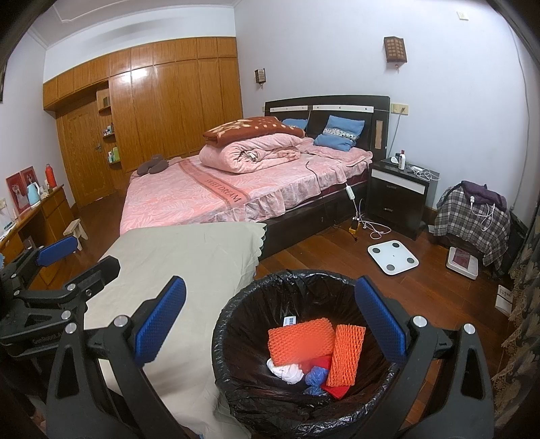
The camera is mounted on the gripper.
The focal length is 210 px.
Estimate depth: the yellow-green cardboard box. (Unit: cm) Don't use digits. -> Not in view.
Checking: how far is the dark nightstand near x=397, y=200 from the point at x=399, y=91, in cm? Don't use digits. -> Ninety-five centimetres.
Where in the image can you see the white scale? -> x=392, y=258
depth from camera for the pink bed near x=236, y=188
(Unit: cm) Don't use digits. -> One hundred eighteen centimetres.
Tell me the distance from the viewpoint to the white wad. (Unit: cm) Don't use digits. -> Thirty-four centimetres.
